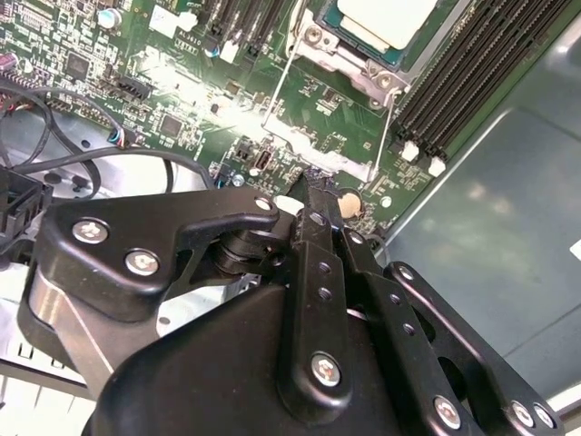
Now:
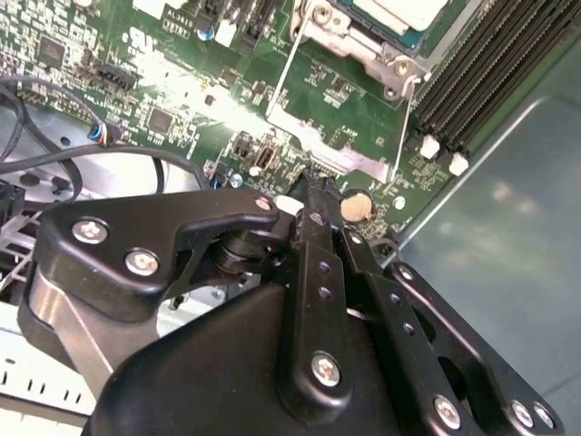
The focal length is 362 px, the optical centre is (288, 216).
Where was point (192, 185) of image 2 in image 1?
[198, 184]
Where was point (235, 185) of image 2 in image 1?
[237, 184]
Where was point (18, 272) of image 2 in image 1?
hidden
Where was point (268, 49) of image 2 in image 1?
[266, 64]
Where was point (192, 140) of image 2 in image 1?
[198, 143]
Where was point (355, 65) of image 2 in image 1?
[342, 79]
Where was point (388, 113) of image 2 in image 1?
[374, 121]
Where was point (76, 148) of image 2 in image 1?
[96, 150]
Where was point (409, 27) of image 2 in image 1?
[390, 46]
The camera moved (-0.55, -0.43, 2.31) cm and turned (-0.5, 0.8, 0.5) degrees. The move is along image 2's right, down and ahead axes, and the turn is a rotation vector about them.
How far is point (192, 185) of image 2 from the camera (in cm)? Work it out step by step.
In image 1: (198, 184)
Lens distortion: small
Corrected for the turn = (198, 184) rotated by (0.5, -0.8, -0.5) degrees = (192, 182)
Disparity in y = 182 - 185 = -3 px, too small to triangulate
Depth ~ 23.1 cm
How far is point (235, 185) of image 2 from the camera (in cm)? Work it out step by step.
In image 1: (237, 184)
Lens distortion: small
Corrected for the turn = (237, 184) rotated by (0.5, -0.8, -0.5) degrees = (231, 181)
Disparity in x = 231 - 235 = -4 px, too small to triangulate
Depth ~ 21.3 cm
